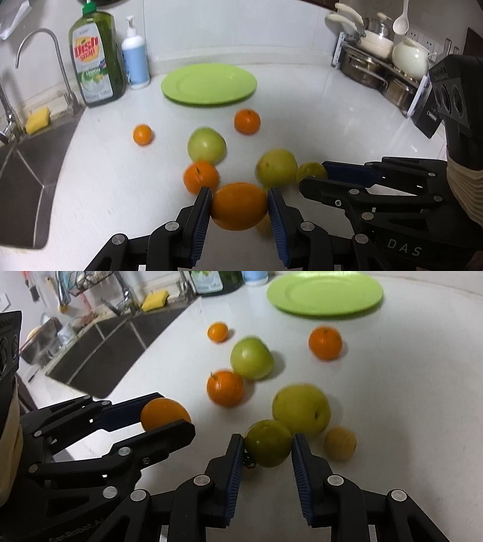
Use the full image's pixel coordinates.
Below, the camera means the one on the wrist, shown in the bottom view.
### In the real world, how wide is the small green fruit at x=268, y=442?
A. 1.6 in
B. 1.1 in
B.

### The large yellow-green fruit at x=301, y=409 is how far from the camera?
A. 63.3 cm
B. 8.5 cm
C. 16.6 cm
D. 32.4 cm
C.

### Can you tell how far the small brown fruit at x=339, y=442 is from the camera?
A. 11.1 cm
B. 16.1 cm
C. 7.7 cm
B.

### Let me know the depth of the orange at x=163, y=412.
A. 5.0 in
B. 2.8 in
A.

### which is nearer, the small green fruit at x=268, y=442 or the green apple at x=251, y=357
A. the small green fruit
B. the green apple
A.

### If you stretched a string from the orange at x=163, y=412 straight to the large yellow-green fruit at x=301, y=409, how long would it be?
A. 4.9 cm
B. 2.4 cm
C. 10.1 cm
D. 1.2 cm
C.

